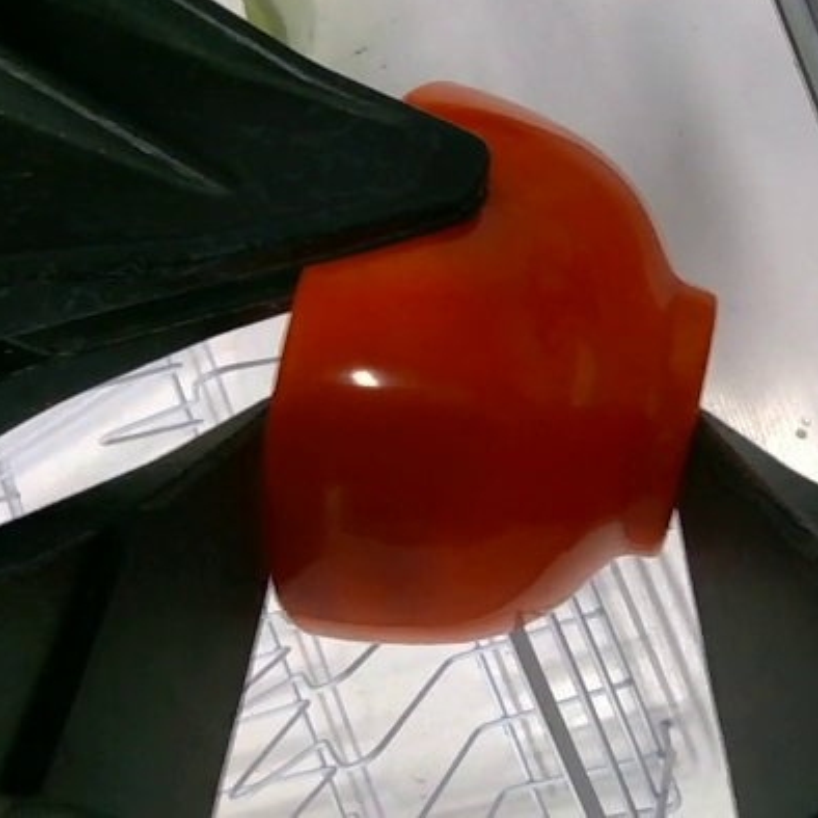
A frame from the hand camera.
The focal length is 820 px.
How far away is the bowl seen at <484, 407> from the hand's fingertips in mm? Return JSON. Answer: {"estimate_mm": 34}
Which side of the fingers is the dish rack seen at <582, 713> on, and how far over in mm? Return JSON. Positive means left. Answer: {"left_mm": -35}
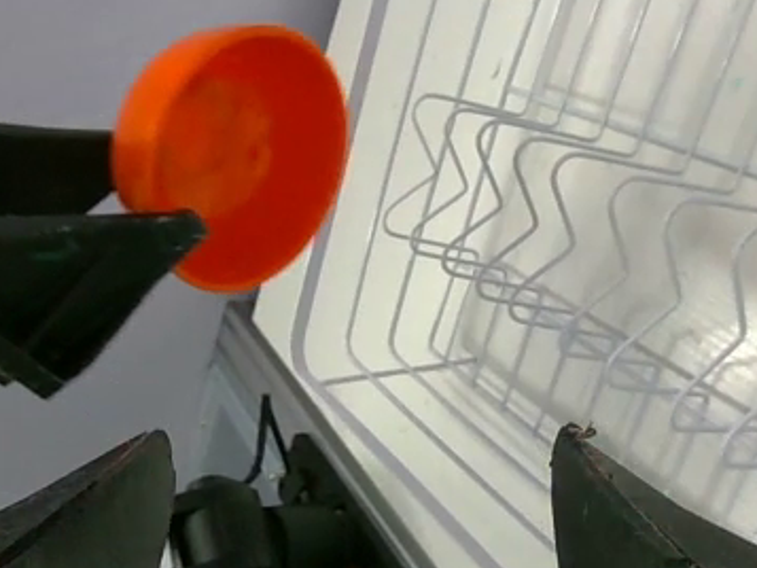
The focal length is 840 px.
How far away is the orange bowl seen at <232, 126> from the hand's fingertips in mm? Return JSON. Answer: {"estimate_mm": 248}
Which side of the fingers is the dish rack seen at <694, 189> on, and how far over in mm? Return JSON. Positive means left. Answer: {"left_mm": -153}
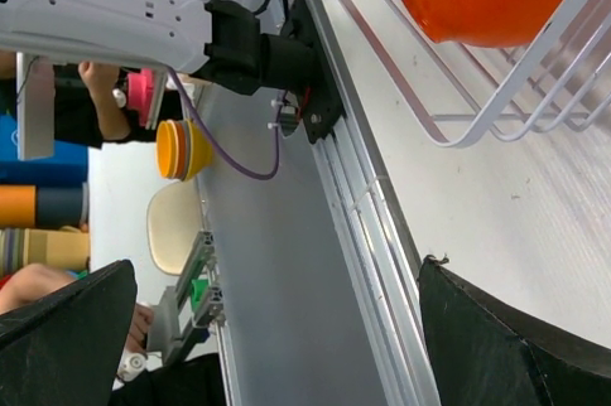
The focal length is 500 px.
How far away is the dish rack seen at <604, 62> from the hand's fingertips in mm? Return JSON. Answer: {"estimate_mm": 245}
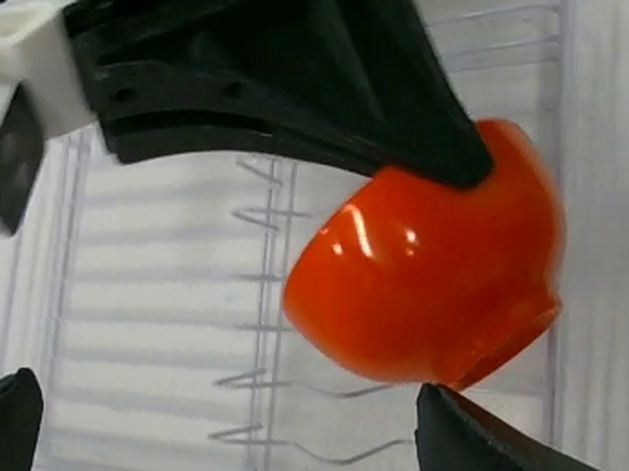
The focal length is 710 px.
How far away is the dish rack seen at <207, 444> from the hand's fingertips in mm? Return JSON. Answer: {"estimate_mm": 335}
